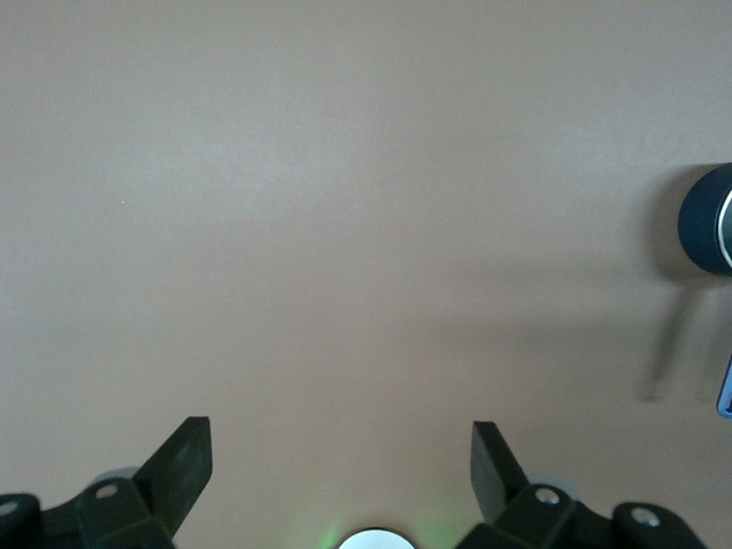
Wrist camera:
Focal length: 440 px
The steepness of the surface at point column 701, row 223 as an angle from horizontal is 87 deg.
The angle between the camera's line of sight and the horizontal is 81 deg.
